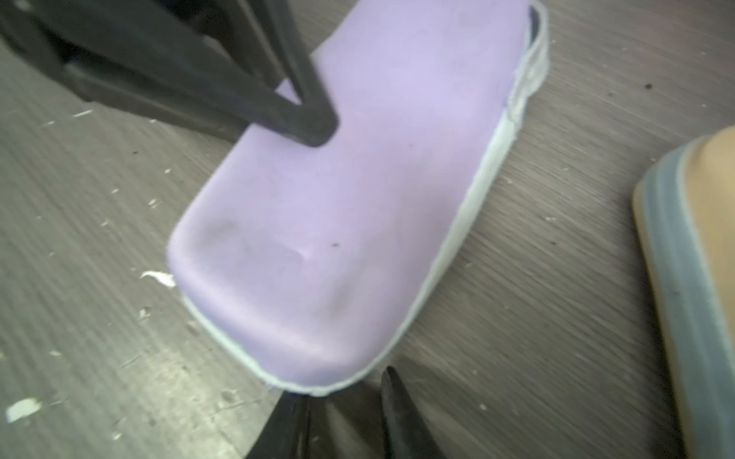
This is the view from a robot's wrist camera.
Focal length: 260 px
### Quick check: how far is the spot at pixel column 572, row 349 from the spot at pixel column 428, row 336? Use metres. Round it.
0.06 meters

### camera-to-spot at pixel column 338, row 436 minus camera-to-spot at pixel column 314, row 368? Use metres. Round it.
0.02 meters

### How far into the scene is the spot at pixel column 428, row 336, counting from the camera? Use metres. Round it.
0.10 meters

### distance camera the spot at pixel column 572, row 349
Use metres. Round it.
0.10 meters

